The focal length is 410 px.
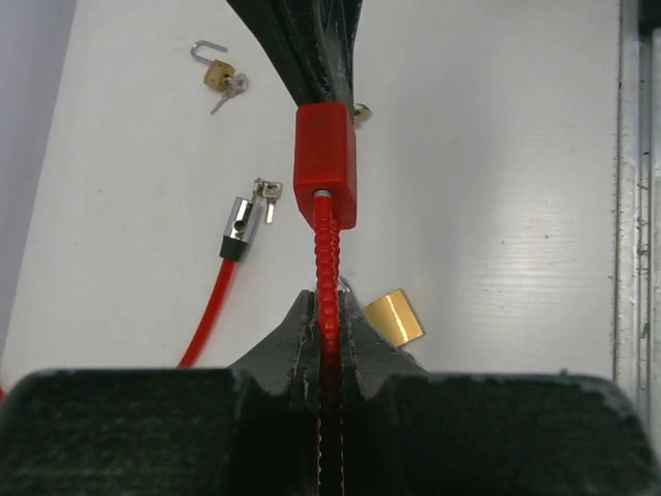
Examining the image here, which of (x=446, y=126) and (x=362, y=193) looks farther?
(x=362, y=193)

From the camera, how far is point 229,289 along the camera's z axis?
40.2 centimetres

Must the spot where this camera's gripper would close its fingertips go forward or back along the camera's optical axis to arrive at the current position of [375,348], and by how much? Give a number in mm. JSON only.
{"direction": "back", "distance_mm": 58}

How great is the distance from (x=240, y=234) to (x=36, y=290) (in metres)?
0.361

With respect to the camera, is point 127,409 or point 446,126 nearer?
point 127,409

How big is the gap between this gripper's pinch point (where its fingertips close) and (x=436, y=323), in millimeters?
184

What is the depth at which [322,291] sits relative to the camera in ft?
0.361

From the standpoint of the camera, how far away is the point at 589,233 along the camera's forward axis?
27.6 centimetres

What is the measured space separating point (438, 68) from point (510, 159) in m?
0.104

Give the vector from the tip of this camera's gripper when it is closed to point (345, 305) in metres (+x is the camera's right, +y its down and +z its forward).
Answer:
(0.004, -0.002, -0.024)

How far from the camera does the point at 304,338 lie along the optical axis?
0.317ft

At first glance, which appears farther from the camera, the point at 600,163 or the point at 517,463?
the point at 600,163

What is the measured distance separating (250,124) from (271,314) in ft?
0.659

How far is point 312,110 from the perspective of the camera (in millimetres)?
130

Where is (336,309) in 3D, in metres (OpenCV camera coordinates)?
(0.001, 0.015, 0.109)

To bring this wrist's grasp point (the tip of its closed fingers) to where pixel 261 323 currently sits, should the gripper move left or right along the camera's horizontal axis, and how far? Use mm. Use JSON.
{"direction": "left", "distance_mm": 65}

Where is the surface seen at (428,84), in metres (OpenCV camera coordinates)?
(0.083, -0.144, 0.346)

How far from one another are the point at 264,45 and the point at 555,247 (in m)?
0.247

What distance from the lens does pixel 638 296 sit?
261 millimetres

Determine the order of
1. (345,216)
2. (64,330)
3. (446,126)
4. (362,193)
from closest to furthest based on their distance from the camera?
(345,216) < (446,126) < (362,193) < (64,330)

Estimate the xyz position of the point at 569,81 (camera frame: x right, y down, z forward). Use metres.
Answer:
(0.177, -0.127, 0.297)

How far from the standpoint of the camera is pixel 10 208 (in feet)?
1.886

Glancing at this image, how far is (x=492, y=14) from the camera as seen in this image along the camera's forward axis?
33.0 centimetres

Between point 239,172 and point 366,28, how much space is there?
0.187 metres

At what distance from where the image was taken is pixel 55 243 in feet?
1.786

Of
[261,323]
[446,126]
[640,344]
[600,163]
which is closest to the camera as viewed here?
[640,344]

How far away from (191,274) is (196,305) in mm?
34
